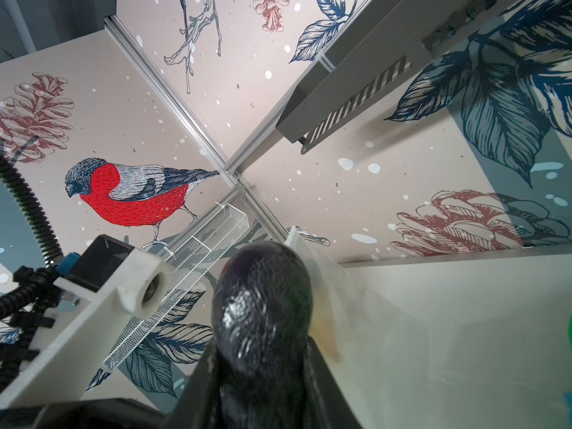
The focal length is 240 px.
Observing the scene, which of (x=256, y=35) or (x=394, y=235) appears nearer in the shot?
(x=256, y=35)

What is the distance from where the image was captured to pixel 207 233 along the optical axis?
0.664 metres

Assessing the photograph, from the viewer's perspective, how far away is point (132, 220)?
0.606 m

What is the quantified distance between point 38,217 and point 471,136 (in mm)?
526

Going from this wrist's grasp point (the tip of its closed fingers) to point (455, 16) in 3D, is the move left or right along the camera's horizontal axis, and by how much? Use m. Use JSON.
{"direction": "right", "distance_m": 0.148}

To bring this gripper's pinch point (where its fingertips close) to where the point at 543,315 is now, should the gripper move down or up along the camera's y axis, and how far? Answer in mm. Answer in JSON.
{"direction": "down", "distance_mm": 68}

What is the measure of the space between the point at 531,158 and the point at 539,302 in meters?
0.185

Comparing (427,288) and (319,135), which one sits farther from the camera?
(427,288)

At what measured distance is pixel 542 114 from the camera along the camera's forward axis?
346mm

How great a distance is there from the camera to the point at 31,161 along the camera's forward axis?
0.509 meters

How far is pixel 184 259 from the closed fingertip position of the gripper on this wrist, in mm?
576

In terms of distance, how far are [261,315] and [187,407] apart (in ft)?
0.095

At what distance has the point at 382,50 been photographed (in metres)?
0.244

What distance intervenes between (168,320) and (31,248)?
34.4 cm

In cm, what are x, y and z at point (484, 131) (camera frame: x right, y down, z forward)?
(29.2, -11.5, 38.9)

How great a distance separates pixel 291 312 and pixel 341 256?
27.09 inches

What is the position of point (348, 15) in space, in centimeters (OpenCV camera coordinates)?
(9.7, -29.3, 38.9)

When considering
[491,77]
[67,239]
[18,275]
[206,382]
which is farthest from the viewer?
[67,239]

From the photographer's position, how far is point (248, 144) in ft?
2.031

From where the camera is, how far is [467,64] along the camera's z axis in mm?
355

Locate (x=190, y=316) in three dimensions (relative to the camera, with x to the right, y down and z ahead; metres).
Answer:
(-0.263, 0.262, 0.639)

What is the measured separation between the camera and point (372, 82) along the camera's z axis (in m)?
0.273

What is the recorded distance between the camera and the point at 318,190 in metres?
0.643

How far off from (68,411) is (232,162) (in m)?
0.671

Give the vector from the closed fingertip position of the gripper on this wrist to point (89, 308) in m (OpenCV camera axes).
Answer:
(-0.090, -0.005, 0.017)

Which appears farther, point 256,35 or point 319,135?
point 256,35

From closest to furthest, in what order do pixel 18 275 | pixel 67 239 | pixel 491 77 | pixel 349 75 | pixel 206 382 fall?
1. pixel 206 382
2. pixel 18 275
3. pixel 349 75
4. pixel 491 77
5. pixel 67 239
